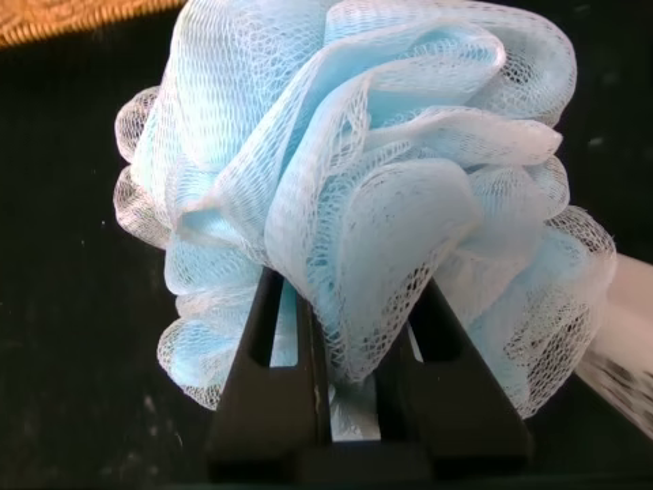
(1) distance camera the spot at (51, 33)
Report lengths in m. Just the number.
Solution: 0.174
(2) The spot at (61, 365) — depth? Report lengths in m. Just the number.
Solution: 0.211
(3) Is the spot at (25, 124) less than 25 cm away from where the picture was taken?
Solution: Yes.
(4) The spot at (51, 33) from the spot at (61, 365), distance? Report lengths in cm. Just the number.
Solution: 15.4
